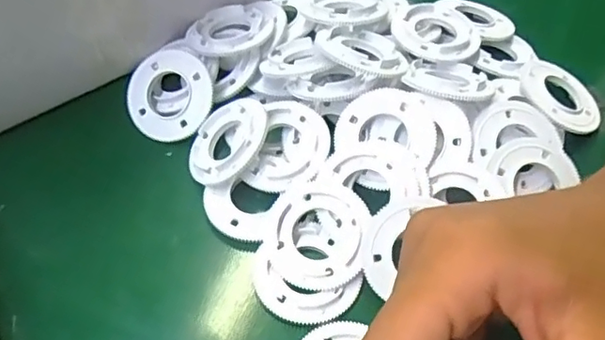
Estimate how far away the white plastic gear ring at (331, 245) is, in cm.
23.1
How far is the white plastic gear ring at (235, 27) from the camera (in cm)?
28.2
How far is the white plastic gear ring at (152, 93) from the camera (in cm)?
26.8
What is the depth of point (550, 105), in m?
0.27
